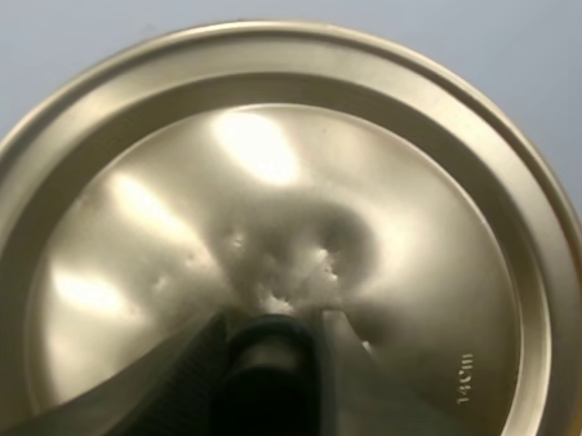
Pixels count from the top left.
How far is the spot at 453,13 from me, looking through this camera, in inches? The camera is 14.3 inches from the spot at 453,13.
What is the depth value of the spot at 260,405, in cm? About 11.2 centimeters from the camera.
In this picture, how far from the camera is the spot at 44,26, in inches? Its depth is about 12.9 inches.
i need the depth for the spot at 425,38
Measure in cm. Somewhere near 36.5 centimeters.
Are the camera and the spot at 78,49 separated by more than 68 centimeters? no
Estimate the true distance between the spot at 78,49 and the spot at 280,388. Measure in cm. 29.8 centimeters or so.
